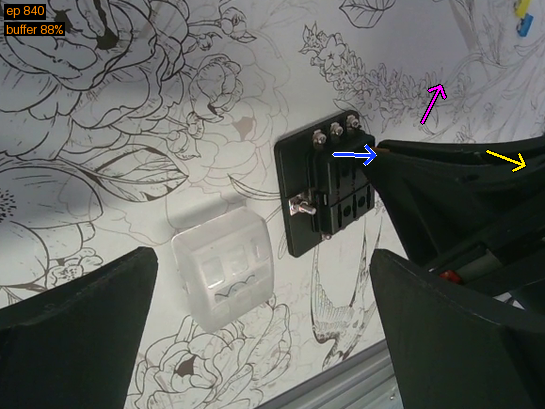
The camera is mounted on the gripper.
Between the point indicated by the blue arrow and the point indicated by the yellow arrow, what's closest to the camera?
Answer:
the point indicated by the yellow arrow
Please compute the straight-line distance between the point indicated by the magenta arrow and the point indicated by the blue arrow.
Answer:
5.2 in
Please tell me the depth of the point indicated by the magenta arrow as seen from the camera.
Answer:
12.1 in
